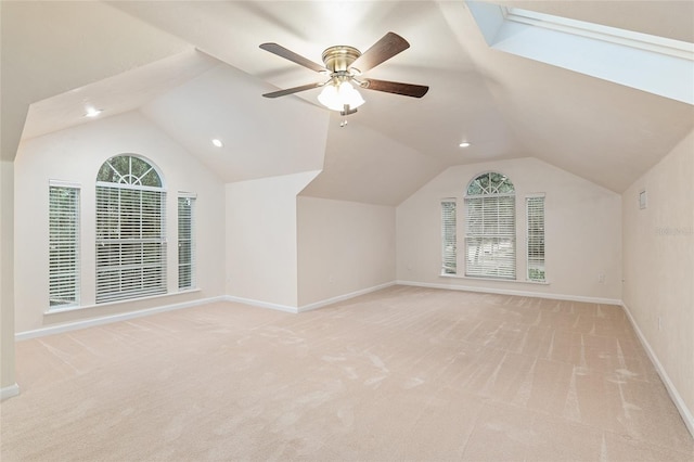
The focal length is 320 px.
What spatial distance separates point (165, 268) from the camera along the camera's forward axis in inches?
216

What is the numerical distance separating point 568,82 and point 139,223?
19.0 ft

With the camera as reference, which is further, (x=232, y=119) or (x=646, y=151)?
(x=232, y=119)

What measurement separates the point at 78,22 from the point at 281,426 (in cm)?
296

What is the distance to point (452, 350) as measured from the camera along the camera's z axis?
357cm

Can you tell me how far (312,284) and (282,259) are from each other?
68cm

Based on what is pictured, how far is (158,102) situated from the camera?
4.61 metres

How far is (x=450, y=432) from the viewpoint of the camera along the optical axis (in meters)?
2.14

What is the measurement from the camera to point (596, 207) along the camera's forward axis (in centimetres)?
564

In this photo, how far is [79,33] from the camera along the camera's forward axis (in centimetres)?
214

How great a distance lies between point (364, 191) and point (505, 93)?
360 centimetres

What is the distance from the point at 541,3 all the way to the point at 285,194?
446 cm

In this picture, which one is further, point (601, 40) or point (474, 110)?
point (474, 110)

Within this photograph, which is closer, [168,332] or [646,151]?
[646,151]

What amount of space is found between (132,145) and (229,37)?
371cm

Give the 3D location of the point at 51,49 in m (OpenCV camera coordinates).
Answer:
(-1.97, -1.21, 2.15)

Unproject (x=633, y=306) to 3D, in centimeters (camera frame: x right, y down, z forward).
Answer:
(386, 101, 434)

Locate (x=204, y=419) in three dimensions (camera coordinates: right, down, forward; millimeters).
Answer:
(-1017, 1342, 2297)

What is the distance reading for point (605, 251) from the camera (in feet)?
18.3

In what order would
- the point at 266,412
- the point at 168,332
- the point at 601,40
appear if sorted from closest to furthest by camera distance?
the point at 601,40 → the point at 266,412 → the point at 168,332

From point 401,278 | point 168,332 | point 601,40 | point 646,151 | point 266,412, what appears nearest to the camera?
point 601,40

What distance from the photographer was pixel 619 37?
182 cm

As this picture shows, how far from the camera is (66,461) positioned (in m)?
1.89
